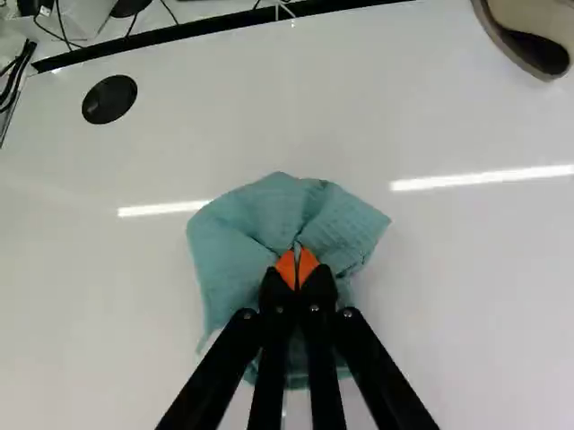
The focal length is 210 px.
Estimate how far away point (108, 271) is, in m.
0.23
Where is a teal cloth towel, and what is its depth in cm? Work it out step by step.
Position in the image: (238, 236)
Edge pixels: (196, 265), (390, 220)
Apparent size = sqrt((390 - 196)^2 + (265 - 220)^2) = 199 px
Real size: about 16.9 cm
Distance from the camera = focal length * real size / apparent size = 210 * 16.9 / 199 = 17.8 cm
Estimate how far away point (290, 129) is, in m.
0.26
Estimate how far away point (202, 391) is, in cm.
8.7
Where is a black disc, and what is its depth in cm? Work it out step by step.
Position in the image: (110, 98)
Edge pixels: (88, 121), (131, 78)
Apparent size = sqrt((131 - 88)^2 + (121 - 78)^2) = 61 px
Real size: about 8.6 cm
Distance from the camera = focal length * real size / apparent size = 210 * 8.6 / 61 = 29.6 cm
